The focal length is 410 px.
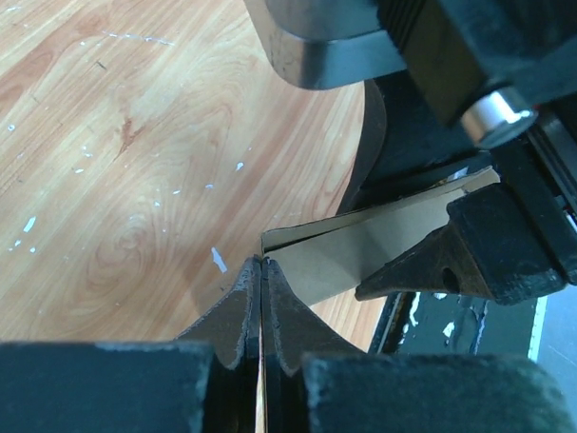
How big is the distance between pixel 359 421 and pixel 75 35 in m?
0.277

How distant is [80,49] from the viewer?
0.782ft

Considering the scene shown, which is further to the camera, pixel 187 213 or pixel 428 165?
pixel 187 213

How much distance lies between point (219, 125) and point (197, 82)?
0.107 ft

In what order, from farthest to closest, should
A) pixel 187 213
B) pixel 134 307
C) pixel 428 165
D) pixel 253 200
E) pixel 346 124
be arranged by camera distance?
pixel 346 124 → pixel 253 200 → pixel 187 213 → pixel 134 307 → pixel 428 165

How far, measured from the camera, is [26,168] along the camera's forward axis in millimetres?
207

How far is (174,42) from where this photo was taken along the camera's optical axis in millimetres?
270

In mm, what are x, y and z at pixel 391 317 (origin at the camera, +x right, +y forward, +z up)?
(72, 295, -72)

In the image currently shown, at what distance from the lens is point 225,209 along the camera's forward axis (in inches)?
10.01

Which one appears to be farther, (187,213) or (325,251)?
(187,213)

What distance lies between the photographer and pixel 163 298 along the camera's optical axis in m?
0.222

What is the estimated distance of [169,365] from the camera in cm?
3.2

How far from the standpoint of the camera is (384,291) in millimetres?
168

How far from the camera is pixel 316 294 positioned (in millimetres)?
169

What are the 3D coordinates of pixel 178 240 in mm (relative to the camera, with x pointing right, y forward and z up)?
(-64, 235, -14)

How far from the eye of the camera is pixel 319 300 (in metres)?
0.170

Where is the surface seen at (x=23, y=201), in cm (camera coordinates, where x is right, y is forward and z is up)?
(-13.6, 20.2, 0.8)

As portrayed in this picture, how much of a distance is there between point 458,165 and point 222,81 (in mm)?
170

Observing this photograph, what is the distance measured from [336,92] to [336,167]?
65mm

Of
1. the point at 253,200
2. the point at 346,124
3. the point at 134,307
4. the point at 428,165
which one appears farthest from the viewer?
the point at 346,124

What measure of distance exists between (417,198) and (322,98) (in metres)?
0.159

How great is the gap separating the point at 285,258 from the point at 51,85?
173 mm

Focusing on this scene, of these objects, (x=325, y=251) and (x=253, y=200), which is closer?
(x=325, y=251)
